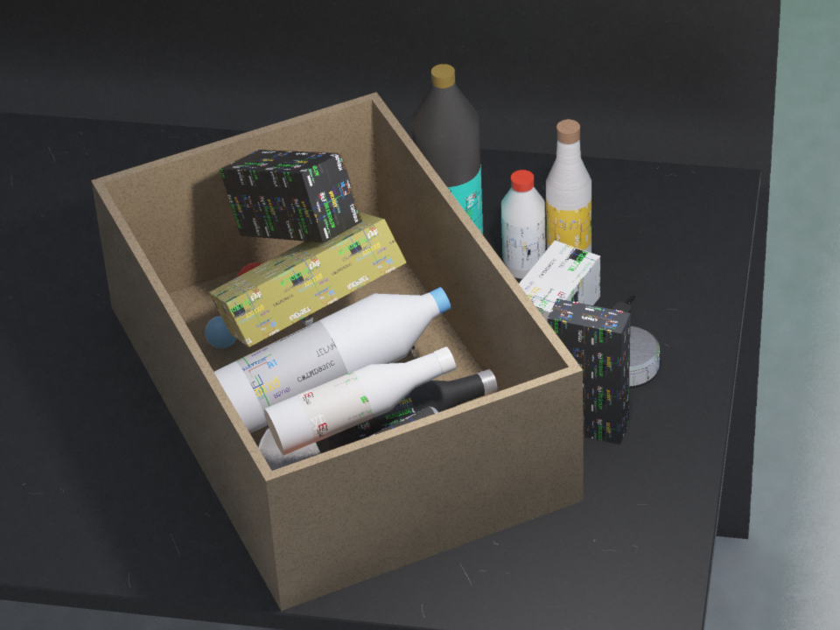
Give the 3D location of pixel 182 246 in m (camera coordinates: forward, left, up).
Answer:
(3.514, 0.315, 0.091)

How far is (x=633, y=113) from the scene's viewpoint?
3.777 metres

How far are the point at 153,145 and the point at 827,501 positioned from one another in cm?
132.5

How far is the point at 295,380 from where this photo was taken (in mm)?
3229

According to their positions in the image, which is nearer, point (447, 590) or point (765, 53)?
point (447, 590)

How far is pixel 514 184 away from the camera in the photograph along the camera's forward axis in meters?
3.467

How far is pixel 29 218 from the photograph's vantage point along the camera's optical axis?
12.106 ft

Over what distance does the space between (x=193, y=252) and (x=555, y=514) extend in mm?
643

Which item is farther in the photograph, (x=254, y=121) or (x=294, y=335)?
(x=254, y=121)

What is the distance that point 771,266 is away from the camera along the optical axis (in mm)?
4819

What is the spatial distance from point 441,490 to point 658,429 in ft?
1.150

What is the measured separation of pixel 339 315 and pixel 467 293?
196 mm

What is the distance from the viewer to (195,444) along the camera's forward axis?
3.300 m

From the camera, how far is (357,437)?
10.468ft

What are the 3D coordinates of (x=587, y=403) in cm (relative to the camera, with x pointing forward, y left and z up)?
(328.4, -20.8, -11.0)

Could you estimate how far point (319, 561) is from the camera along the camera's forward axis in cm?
310.8
